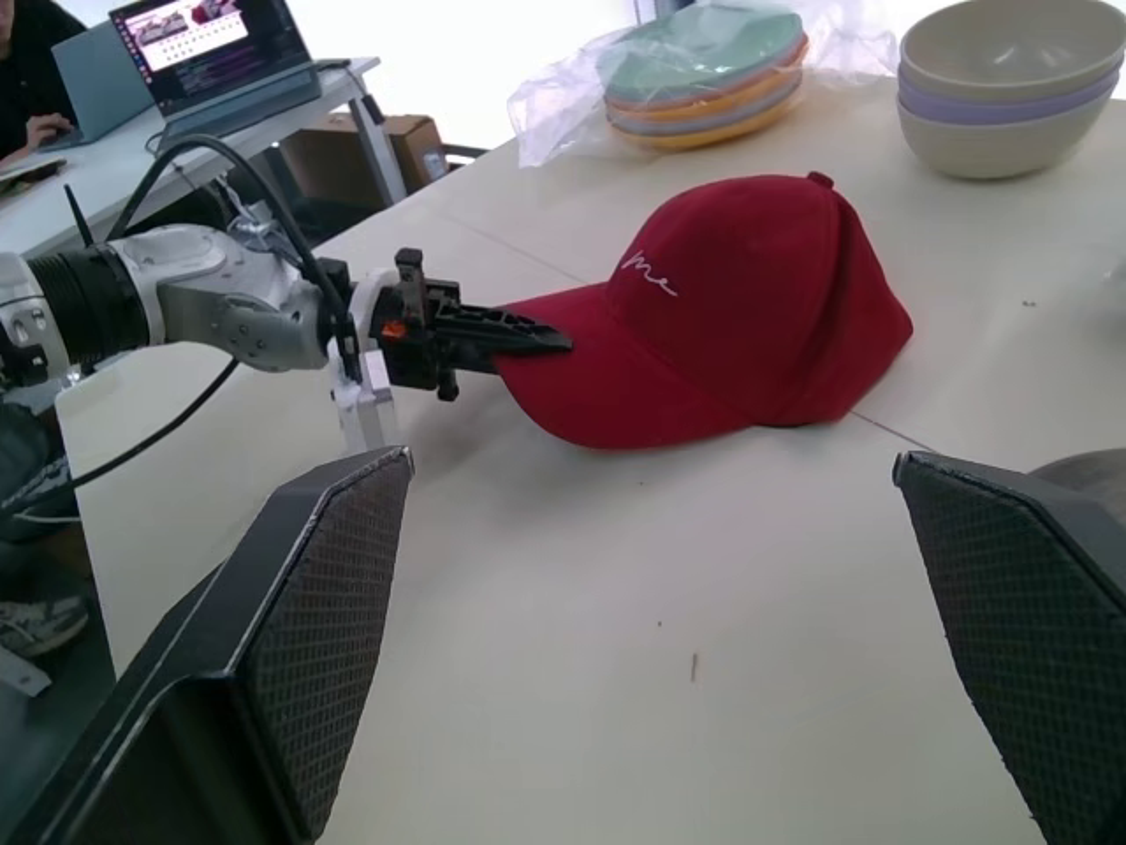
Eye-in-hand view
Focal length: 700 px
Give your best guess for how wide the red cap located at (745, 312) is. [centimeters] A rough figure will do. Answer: ~13 centimeters
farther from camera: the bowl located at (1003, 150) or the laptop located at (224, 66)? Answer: The laptop
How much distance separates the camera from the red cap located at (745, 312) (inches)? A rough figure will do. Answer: ~15 inches
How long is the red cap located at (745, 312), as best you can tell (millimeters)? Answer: ~206 millimeters
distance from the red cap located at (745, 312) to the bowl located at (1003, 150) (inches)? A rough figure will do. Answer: ~10 inches
